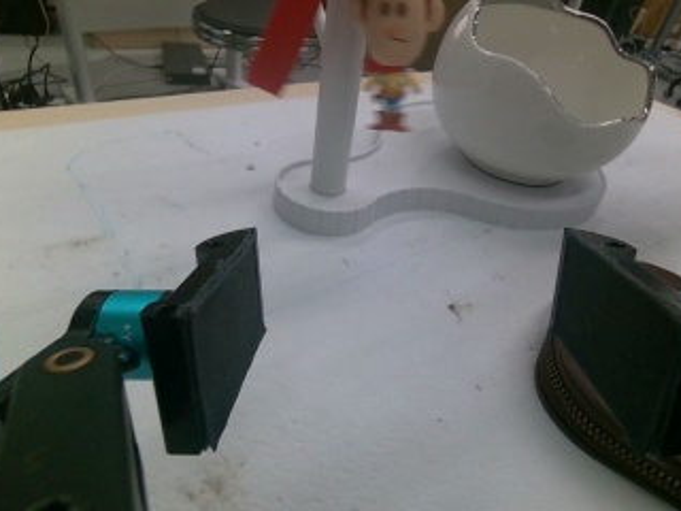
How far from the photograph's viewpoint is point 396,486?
149 mm

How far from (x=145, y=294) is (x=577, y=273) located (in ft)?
0.29

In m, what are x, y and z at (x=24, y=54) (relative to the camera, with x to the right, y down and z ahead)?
(-1.134, -0.725, 1.724)

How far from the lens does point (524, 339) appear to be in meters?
0.21

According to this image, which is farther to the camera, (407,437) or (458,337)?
(458,337)

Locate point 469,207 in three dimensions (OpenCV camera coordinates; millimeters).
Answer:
(79, -29, 279)

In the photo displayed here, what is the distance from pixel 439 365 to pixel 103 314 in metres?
0.14

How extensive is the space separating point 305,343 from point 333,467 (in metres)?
0.05

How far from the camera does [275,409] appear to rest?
6.53 inches

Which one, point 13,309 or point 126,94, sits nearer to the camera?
point 13,309

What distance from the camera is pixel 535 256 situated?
0.26m

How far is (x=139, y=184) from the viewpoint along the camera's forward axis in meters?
0.27

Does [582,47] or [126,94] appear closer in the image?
[582,47]

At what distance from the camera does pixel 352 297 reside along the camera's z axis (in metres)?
0.21

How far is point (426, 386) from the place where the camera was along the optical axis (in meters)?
0.18

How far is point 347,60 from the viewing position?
0.711 ft

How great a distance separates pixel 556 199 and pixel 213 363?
0.880 feet
